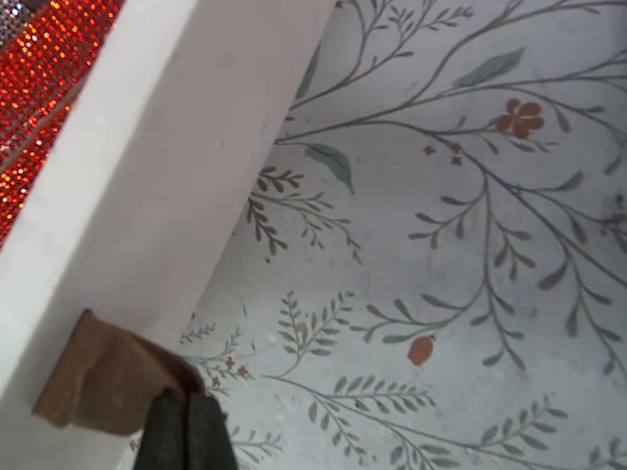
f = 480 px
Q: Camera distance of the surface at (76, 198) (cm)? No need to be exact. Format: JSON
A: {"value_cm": 7}
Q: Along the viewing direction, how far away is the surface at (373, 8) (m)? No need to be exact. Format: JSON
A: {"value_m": 0.23}
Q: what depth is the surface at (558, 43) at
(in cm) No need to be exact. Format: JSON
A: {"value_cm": 22}
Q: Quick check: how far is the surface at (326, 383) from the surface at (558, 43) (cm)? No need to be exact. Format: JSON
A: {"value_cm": 16}
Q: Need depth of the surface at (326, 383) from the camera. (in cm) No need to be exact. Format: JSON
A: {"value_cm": 21}
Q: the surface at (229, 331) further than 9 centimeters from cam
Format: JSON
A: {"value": true}
